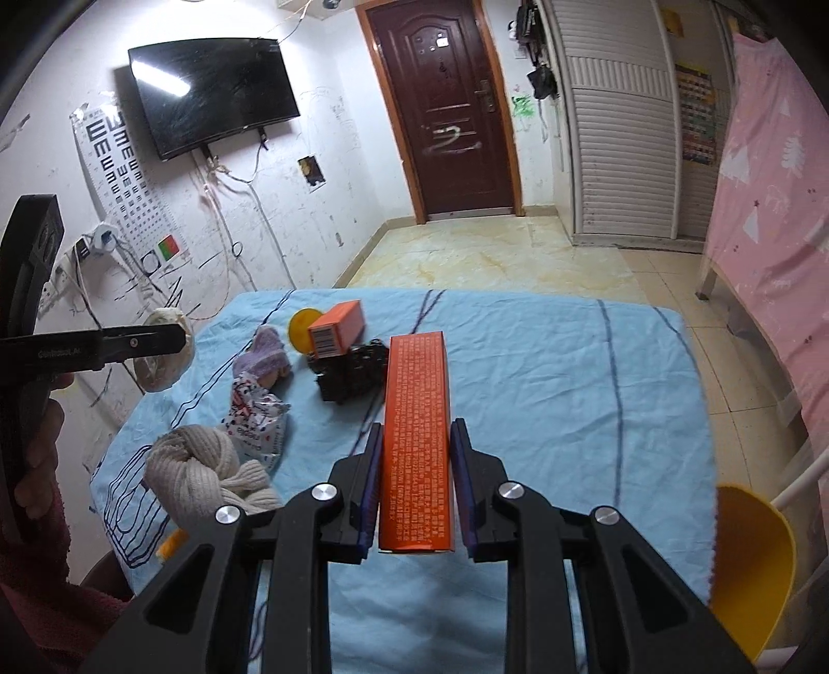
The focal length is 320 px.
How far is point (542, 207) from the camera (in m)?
2.25
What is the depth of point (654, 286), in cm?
136.5
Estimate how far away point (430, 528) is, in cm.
9.0
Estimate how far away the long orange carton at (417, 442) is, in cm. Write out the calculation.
Physical size ≈ 2.3 cm
Opposite edges: (383, 443), (449, 442)
Apparent size = sqrt((449 - 383)^2 + (443 - 442)^2) = 66 px
Depth = focal length * physical size / apparent size = 320 * 2.3 / 66 = 11.2 cm
